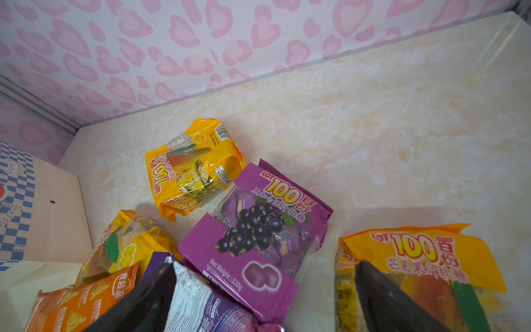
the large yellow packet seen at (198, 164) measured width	0.152 meters
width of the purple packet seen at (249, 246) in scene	0.119 meters
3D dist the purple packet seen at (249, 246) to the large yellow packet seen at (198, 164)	0.156 meters
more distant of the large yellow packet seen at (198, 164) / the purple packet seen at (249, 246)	the large yellow packet
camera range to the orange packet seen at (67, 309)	0.214 meters
